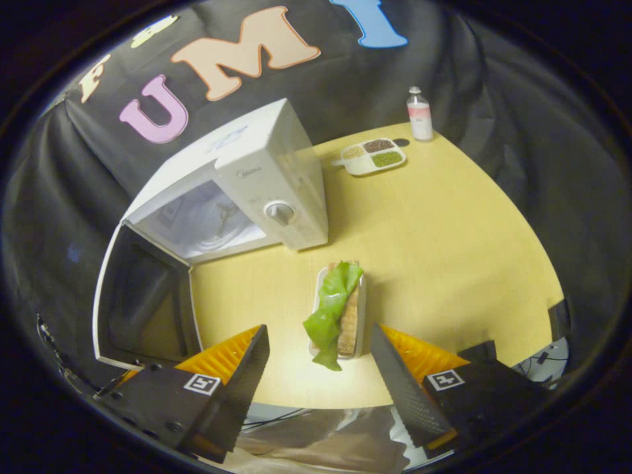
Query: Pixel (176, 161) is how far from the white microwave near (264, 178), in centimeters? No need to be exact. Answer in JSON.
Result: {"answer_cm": 32}
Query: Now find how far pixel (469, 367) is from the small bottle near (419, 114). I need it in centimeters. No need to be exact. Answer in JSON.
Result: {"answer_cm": 56}
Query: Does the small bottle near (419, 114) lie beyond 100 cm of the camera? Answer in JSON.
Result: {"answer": false}
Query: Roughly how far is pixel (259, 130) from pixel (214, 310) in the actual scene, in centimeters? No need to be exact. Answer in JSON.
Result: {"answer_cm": 42}
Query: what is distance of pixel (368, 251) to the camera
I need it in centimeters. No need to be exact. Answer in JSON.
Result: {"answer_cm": 35}
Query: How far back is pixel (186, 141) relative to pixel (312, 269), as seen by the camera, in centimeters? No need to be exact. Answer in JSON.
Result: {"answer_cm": 18}
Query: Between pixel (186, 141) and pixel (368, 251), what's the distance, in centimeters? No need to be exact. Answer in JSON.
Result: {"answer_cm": 71}
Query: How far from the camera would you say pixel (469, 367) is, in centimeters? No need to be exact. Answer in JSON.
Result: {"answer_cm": 6}
